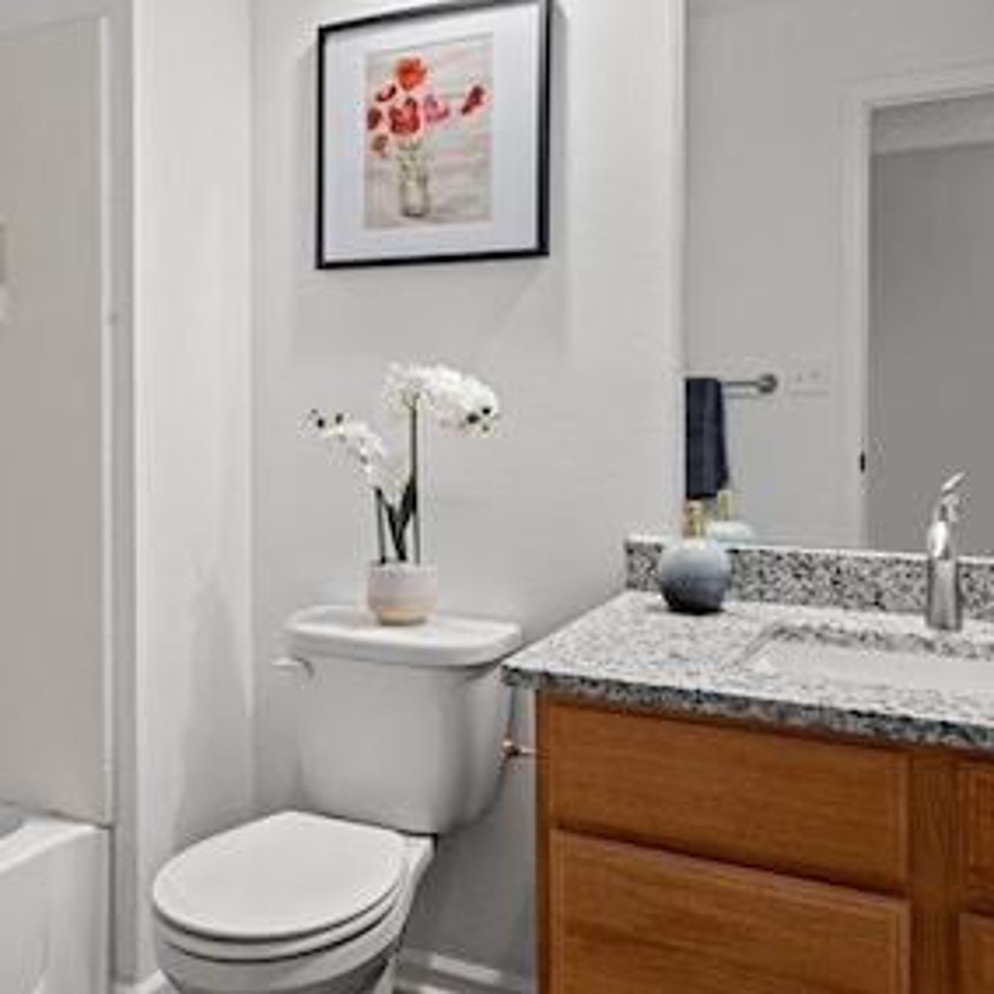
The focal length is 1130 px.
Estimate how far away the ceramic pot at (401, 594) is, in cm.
207.8
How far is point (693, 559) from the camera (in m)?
1.819
